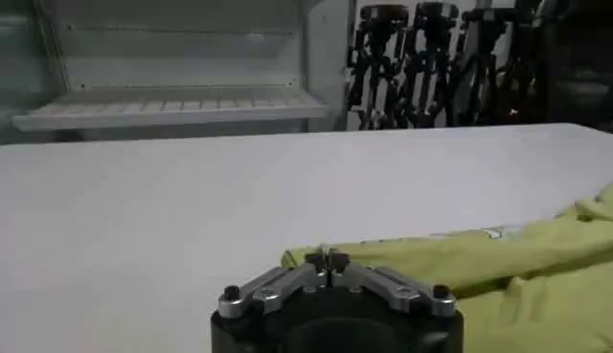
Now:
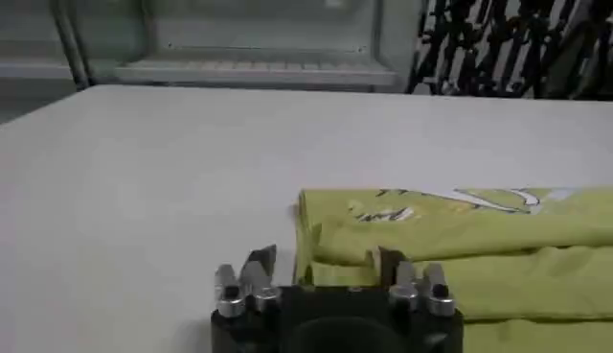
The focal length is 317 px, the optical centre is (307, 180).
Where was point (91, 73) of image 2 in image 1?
out of view
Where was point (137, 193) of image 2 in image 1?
[81, 296]
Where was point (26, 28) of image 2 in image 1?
out of view
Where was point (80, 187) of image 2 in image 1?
out of view
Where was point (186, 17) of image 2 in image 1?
[100, 56]
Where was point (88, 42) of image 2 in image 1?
out of view
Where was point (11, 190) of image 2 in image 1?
out of view
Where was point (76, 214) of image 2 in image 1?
out of view
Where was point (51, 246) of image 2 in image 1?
out of view
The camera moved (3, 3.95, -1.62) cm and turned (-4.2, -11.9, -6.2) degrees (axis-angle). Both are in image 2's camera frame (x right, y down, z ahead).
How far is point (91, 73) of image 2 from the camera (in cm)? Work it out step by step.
Same point in image 1: out of view, so can't triangulate
Depth ≈ 91.3 cm
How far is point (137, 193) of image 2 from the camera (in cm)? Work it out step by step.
Same point in image 1: (81, 296)
Lens distortion: small
Without the rotation = (81, 296) rotated by (4.2, 11.9, 6.2) degrees = (164, 241)
Shift in y = 241 - 193 = 48 px
Pixels from centre = 241 - 180 = 61 px
Depth = (focal length · move down - pixels from centre · move ahead) / shift = (317 · 3.95 - 61 · (-1.62)) / 48 = (1252.15 - (-98.82)) / 48 = 1350.97 / 48 = 28.1 cm
